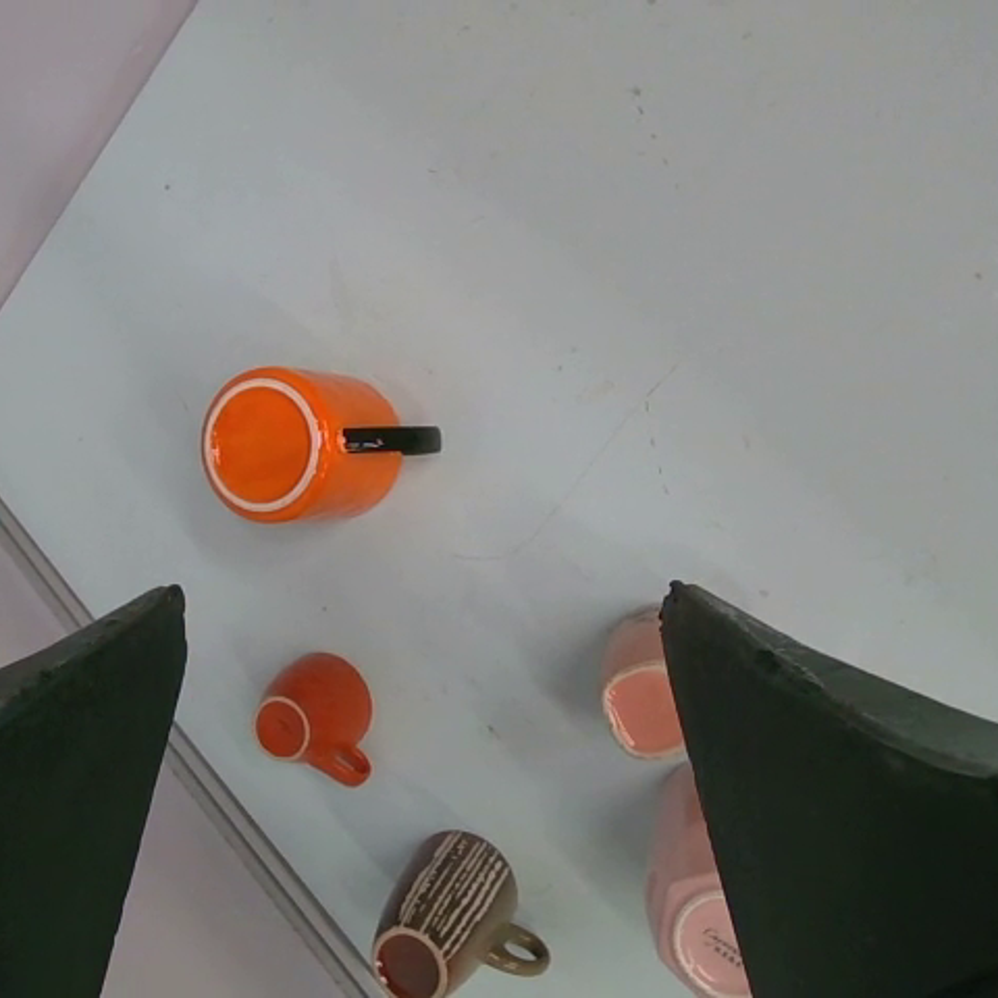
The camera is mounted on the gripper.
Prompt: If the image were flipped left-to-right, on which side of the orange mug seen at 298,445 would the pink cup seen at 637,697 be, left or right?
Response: left

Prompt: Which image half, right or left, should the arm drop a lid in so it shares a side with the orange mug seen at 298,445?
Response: left

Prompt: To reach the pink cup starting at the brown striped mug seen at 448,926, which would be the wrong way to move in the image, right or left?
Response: left

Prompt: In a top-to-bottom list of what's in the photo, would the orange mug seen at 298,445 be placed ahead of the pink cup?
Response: yes

